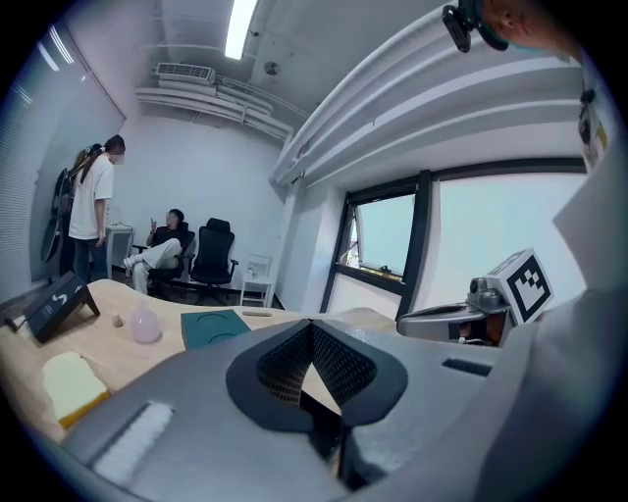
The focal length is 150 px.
In this image, the depth of pixel (239,287) is roughly 2.3 m.
Pixel (285,260) appears at a camera distance of 2.4 m.
The image puts the lid @ (218,326) at a depth of 0.3 m.
The depth of pixel (346,182) is 1.5 m.
